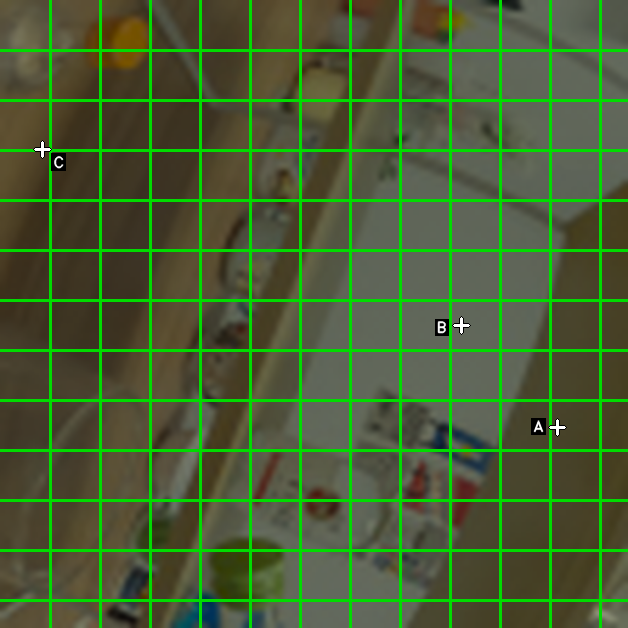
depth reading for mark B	2011 millimetres
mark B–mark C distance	1939 millimetres
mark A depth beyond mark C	38 millimetres
